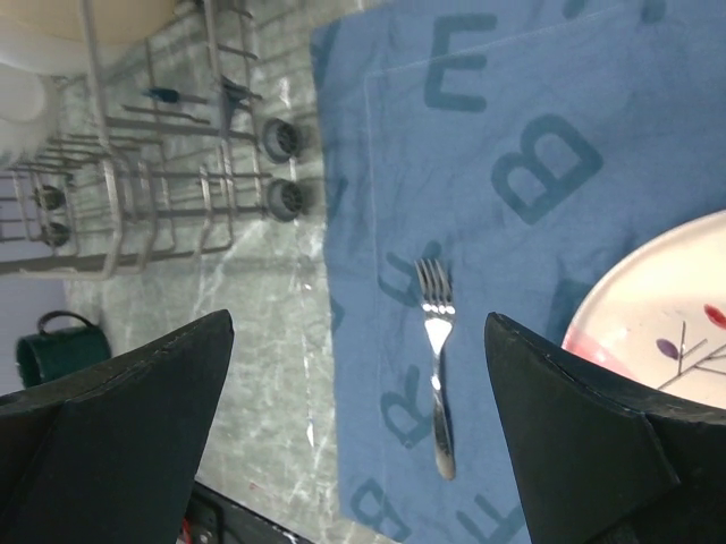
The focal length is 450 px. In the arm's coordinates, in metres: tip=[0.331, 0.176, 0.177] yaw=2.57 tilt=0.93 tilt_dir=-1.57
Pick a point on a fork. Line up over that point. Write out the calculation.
Fork: at (437, 305)
Going straight down, the gripper lands at: (516, 271)
Offset right in the picture ≈ -0.053 m
Offset up in the picture ≈ -0.028 m
Picture right, in the arm's axes = (cos(yaw), sin(yaw)) = (cos(2.57), sin(2.57)) = (-0.841, 0.541)
Picture up, in the arm's axes = (-sin(yaw), cos(yaw)) = (-0.541, -0.841)
Move = offset right × picture right + offset up × picture up = -0.053 × (-0.841, 0.541) + (-0.028) × (-0.541, -0.841) = (0.060, -0.005) m
New position = tip + move = (0.331, 0.176) + (0.060, -0.005) = (0.391, 0.171) m
Length of the move = √(0.060² + (-0.005)²) = 0.060 m
Already lined up (within 0.02 m)? 0.060 ≥ 0.02, so no
